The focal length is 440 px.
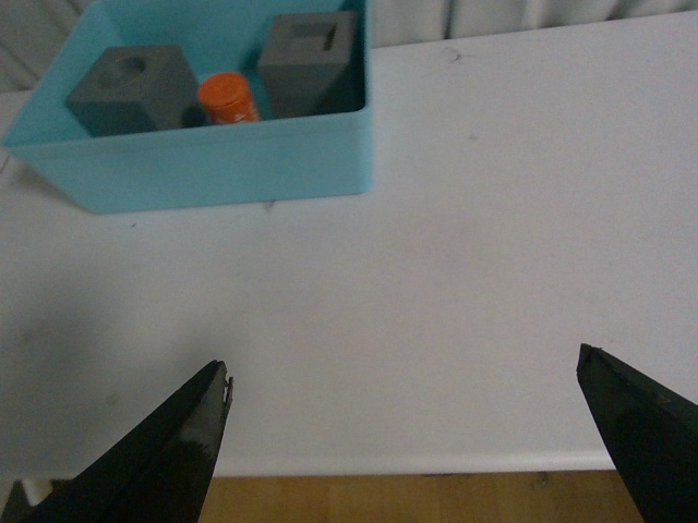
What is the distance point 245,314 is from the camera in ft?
1.207

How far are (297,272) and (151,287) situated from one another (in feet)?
0.441

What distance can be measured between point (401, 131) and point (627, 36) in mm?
299

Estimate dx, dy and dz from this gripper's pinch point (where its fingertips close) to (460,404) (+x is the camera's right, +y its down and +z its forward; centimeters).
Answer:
(7.1, 7.6, 20.9)

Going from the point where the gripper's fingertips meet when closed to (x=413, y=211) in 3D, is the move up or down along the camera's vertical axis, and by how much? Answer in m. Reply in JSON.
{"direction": "up", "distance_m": 0.074}

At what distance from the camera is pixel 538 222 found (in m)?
0.385

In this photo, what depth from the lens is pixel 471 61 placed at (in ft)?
1.665

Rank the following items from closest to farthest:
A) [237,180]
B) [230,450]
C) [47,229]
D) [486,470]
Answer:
[486,470] → [230,450] → [237,180] → [47,229]

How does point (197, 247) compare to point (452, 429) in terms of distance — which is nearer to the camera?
point (452, 429)

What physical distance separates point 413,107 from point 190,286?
302mm

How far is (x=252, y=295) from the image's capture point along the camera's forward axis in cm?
37.6

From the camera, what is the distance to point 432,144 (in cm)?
44.8

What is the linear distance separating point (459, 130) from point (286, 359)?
0.294m

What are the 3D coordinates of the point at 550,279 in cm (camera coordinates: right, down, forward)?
(16.4, 1.1, 35.5)

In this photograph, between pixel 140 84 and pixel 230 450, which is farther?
pixel 140 84

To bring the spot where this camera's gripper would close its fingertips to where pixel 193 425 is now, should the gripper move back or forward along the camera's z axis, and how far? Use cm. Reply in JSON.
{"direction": "back", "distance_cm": 1.8}

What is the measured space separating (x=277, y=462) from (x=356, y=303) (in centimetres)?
13.5

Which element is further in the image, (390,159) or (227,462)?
(390,159)

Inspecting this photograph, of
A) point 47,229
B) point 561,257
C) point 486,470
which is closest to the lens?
point 486,470

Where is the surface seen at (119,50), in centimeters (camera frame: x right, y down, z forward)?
(-23.8, -22.4, 44.4)

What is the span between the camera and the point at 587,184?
400 millimetres

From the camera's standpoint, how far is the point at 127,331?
0.370m

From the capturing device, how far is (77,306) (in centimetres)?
38.9

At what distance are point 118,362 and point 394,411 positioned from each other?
229 mm

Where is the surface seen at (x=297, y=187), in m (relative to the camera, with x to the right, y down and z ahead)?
(-0.049, -0.074, 0.406)

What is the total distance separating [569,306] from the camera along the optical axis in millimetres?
341

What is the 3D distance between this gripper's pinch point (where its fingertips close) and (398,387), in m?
0.232
